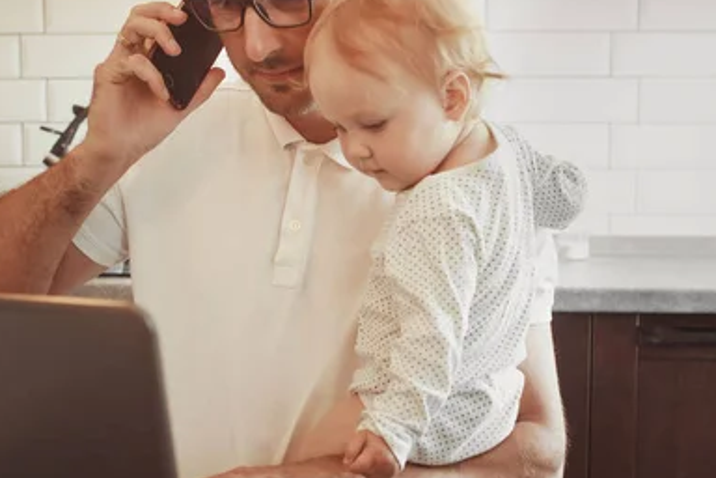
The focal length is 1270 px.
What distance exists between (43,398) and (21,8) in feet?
8.22

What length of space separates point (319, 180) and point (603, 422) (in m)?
1.10

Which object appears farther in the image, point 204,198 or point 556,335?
point 556,335

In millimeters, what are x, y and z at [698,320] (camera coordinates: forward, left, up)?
(2422, -647, -154)

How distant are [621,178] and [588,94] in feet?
0.68

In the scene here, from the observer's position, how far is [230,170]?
159cm

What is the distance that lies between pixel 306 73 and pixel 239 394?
0.39 metres

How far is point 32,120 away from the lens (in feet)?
9.88

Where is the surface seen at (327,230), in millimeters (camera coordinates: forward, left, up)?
(1537, 37, 10)

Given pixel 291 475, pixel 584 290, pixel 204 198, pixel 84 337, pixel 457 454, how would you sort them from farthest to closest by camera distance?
1. pixel 584 290
2. pixel 204 198
3. pixel 457 454
4. pixel 291 475
5. pixel 84 337

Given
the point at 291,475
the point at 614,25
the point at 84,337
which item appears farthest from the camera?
the point at 614,25

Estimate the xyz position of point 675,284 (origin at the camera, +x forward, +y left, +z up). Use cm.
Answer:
(243, -61, -9)

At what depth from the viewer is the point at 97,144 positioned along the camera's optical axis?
1.48m

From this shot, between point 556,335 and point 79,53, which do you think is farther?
point 79,53

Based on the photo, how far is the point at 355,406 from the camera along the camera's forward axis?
134 centimetres

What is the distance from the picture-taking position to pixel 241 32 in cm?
148

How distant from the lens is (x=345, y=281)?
1.52m

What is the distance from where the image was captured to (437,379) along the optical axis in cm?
125

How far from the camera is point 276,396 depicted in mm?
1506

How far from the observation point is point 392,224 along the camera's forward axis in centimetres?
134

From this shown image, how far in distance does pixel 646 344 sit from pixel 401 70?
4.13ft

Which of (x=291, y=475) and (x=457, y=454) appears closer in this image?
(x=291, y=475)

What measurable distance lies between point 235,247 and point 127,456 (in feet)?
3.01
